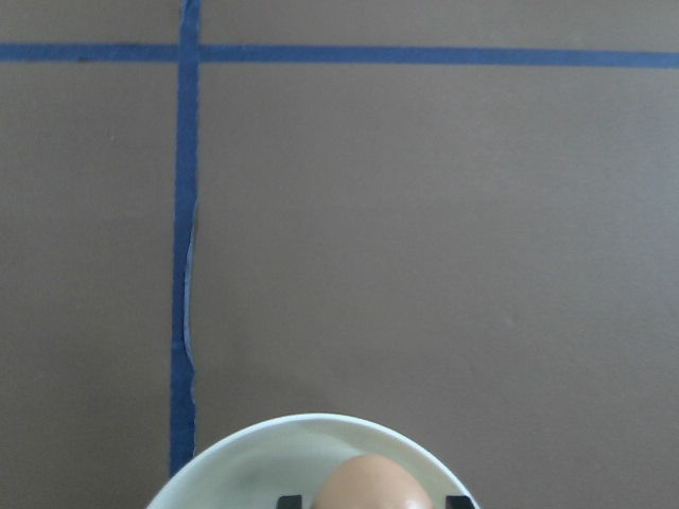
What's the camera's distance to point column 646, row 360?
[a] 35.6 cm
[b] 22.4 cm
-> b
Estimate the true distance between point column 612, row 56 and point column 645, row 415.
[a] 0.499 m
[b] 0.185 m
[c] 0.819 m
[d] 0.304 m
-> b
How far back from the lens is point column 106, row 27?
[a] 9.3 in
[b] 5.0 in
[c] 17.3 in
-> a
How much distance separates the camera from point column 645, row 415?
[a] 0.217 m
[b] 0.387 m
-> a
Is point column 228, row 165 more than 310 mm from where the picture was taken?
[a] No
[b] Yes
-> a
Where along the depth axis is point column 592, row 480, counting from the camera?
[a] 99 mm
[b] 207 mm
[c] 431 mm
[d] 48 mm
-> b
